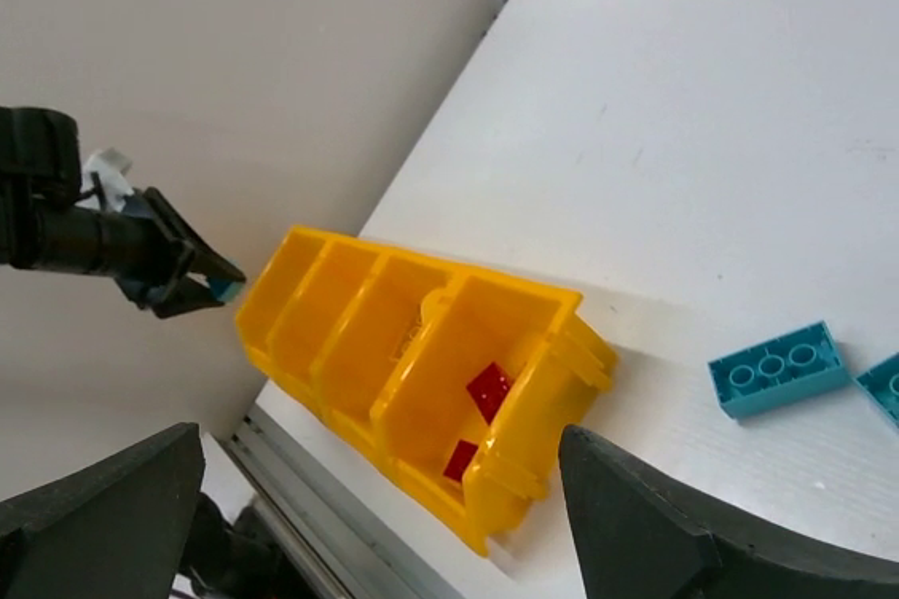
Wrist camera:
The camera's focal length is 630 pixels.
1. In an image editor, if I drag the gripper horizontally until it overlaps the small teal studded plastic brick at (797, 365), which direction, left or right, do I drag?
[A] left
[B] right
B
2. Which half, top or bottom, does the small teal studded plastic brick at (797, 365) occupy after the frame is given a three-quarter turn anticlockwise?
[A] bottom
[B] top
A
